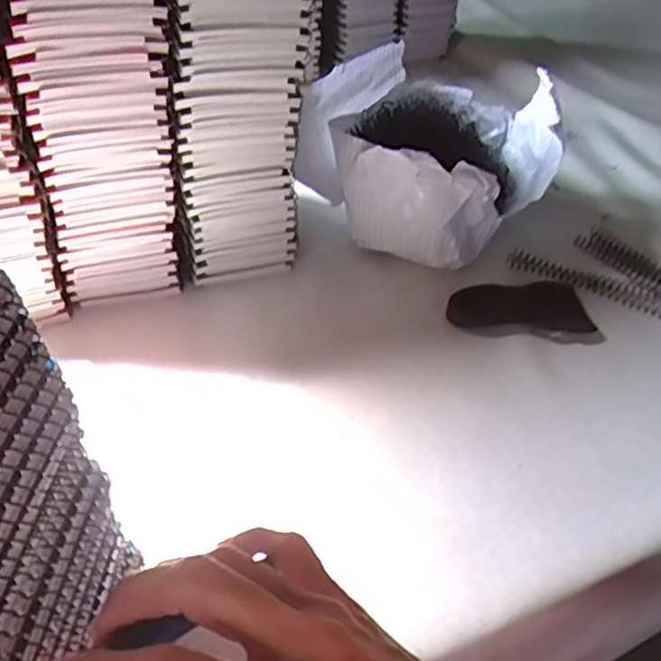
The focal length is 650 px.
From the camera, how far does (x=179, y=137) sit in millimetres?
467

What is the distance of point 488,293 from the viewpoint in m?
0.557

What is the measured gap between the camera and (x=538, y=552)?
401mm

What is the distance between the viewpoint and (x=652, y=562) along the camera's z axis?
0.411 m

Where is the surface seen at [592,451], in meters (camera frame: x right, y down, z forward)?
(0.186, 0.086, 0.460)

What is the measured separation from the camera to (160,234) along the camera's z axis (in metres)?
0.515

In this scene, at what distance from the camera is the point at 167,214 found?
19.84 inches

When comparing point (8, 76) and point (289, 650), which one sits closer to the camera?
point (289, 650)

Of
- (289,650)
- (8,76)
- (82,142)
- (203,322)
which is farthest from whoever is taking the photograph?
(203,322)

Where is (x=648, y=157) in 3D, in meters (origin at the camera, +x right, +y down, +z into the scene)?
(0.378, -0.205, 0.772)

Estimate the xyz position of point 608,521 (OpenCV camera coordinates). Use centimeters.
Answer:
(18.0, 12.4, 42.1)

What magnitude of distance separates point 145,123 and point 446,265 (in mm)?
280

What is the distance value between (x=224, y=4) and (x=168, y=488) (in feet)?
1.056

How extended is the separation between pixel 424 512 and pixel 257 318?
0.225m

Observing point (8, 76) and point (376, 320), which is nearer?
point (8, 76)

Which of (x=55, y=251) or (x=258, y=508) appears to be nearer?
(x=258, y=508)

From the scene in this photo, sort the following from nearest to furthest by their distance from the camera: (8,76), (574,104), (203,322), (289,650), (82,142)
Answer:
(289,650) < (8,76) < (82,142) < (203,322) < (574,104)

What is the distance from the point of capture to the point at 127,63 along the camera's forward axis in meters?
0.415

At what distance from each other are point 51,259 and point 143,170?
9.6cm

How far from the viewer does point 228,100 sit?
45.9cm

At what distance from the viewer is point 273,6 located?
42.8 cm

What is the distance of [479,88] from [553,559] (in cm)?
71.7

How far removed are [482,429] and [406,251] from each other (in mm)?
188
